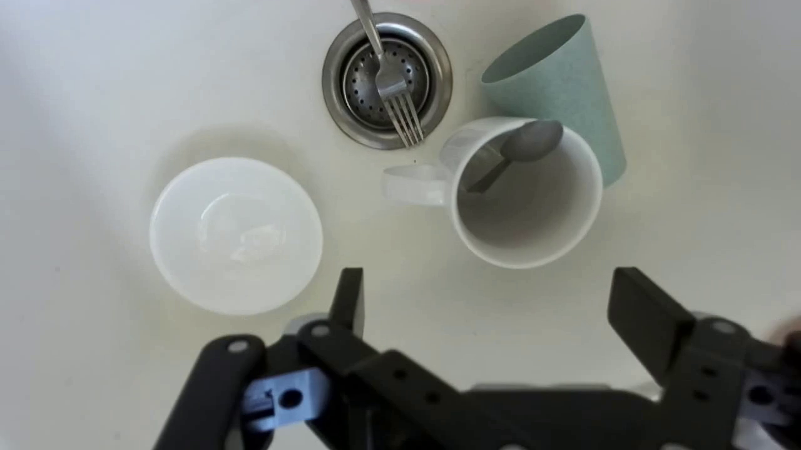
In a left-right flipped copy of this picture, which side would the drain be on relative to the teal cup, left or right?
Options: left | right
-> right
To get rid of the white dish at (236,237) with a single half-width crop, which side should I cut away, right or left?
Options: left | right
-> left
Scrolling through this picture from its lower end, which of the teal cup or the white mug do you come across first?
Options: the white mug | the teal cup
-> the white mug
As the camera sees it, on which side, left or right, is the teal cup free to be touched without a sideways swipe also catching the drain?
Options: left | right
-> right
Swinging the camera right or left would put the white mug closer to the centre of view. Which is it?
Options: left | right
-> right
